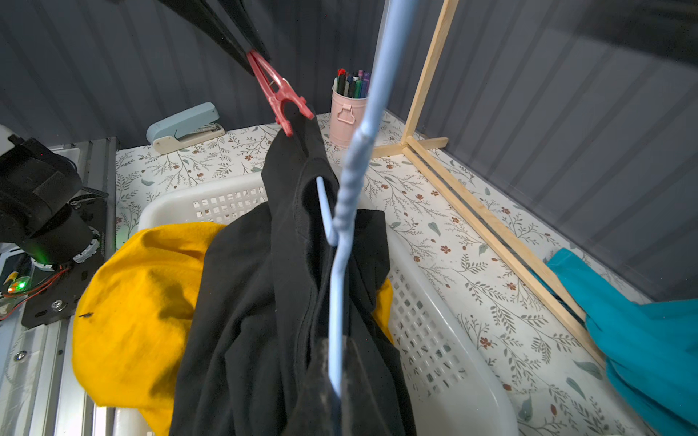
What's the length of the vector from the pale blue stapler at 185,126 to the white basket at 434,340?
Answer:
About 0.582m
Given the pale blue stapler at 185,126 and the white basket at 434,340, return the one farther from the camera.
Answer:
The pale blue stapler
The spot at 406,378 — depth?
Answer:
About 0.273m
Tell me the distance between the spot at 585,209 and the spot at 524,390.
Answer:
About 0.365m
please estimate depth for the spot at 585,209
Answer:
About 0.465m
Distance of the spot at 621,79 from the lens?
Answer:
About 0.380m
Can you see whether the spot at 602,231 or the spot at 238,364 is farther from the camera?
Answer:
The spot at 602,231
Depth comparison between the spot at 76,93 and the spot at 524,390: which is farther?
Answer:
The spot at 76,93
